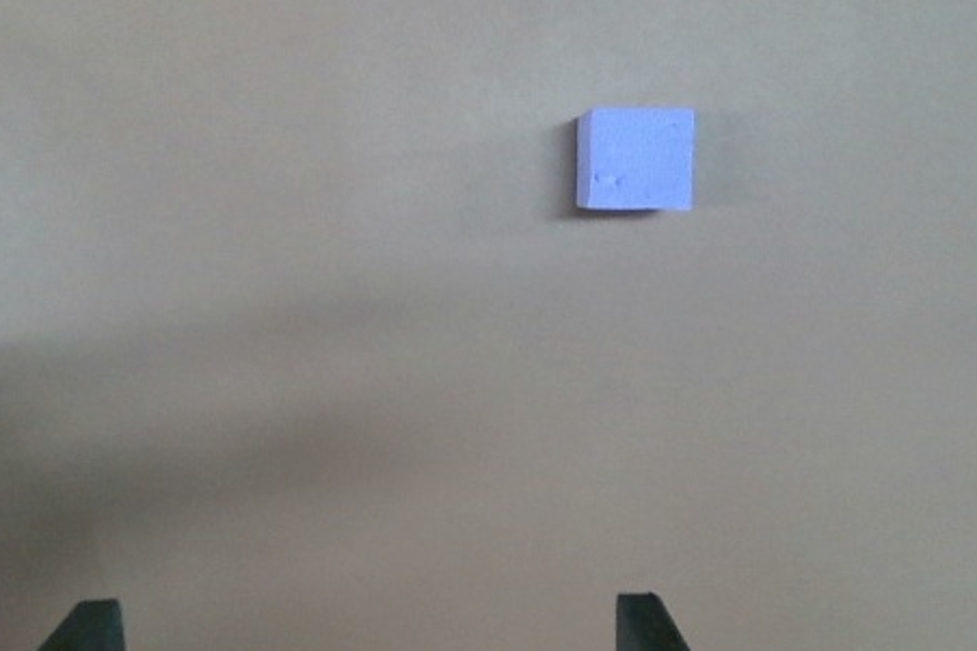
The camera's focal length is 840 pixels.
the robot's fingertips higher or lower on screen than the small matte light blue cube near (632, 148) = Lower.
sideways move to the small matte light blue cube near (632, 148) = Right by 133 mm.
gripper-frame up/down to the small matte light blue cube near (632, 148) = Up by 111 mm.
